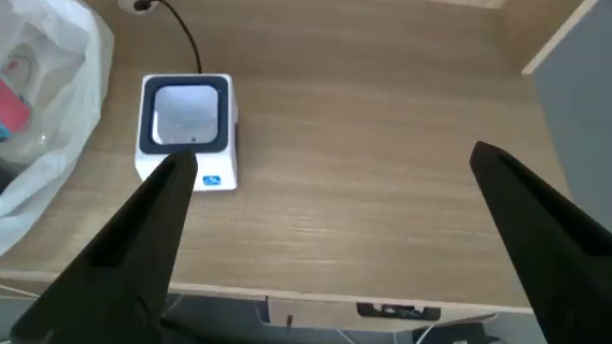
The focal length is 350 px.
Operator: Of pixel (423, 17) and pixel (346, 189), which sits deeper in the scene? Return JSON.
Robot: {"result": "pixel (423, 17)"}
Operator: At what distance from the camera does pixel (534, 23) appear in cm? Return JSON.
Robot: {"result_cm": 49.6}
Operator: please estimate depth for pixel (81, 20)
Use cm. Return JSON.
Robot: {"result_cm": 42.4}
Operator: Pixel (233, 317) vs pixel (285, 126): is the first one nearer the camera? Return JSON.
Robot: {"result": false}
Operator: What's the camera depth reading for pixel (176, 310) in cm? Return JSON.
Robot: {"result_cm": 95.8}
